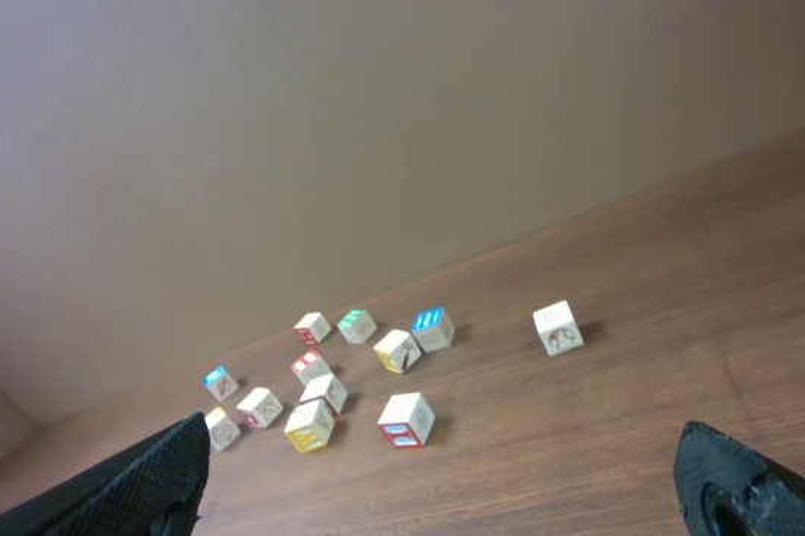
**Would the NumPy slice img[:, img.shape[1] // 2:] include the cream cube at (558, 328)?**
yes

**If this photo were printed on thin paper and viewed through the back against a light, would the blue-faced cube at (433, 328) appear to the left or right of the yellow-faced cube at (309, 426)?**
left

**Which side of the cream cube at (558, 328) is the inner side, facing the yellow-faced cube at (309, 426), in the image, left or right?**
left

